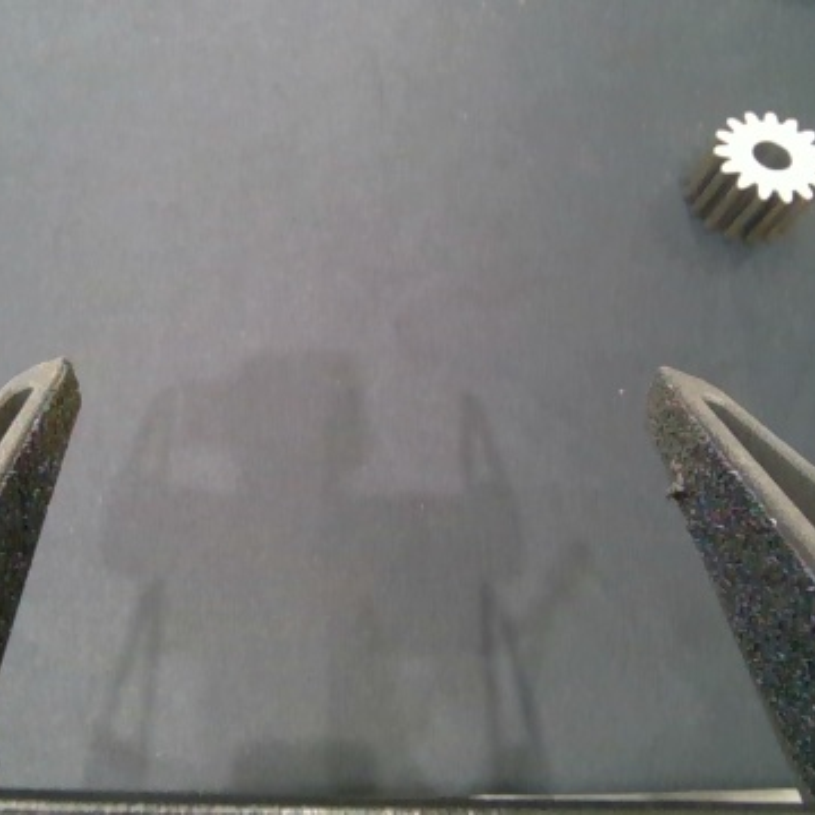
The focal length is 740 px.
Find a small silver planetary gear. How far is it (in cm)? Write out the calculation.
Location: (761, 173)
Endpoints: (717, 139), (799, 214)
Size in the image = √((799 − 717)² + (214 − 139)²) = 111 px
True size ≈ 4.1 cm
Distance = focal length × true size ÷ size in the image = 740 × 4.1 ÷ 111 = 27.3 cm
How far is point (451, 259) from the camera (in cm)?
27.5
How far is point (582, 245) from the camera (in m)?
0.28
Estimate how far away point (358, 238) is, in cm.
27.8
